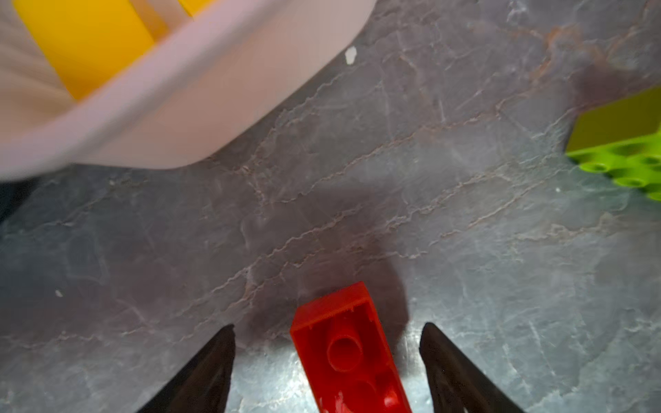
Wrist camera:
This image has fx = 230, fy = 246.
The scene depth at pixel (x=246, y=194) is 0.108 m.
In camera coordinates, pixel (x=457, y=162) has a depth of 0.107 m.
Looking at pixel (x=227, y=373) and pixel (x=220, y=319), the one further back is pixel (x=220, y=319).
